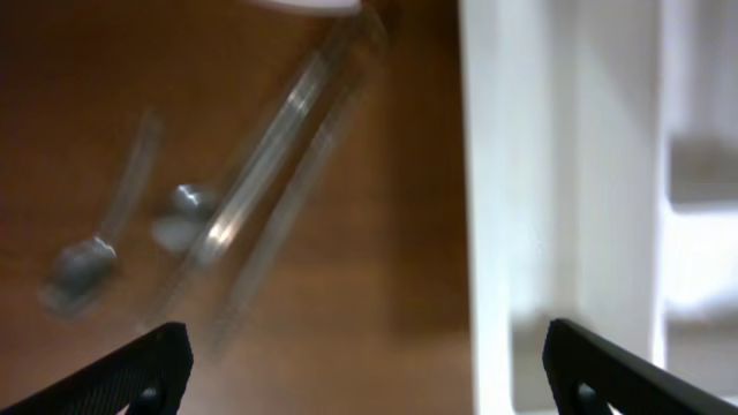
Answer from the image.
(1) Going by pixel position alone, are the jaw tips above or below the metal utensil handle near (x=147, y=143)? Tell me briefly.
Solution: The jaw tips appear below the metal utensil handle near (x=147, y=143) in the shot.
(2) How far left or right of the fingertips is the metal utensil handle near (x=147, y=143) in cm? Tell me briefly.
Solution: Just about 13.3 centimetres to the left.
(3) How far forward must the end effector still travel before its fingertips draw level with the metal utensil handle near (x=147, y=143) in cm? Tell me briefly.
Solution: 14.5 centimetres.
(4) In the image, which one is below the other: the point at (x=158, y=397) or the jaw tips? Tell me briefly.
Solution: The point at (x=158, y=397) appears below the jaw tips in the image.
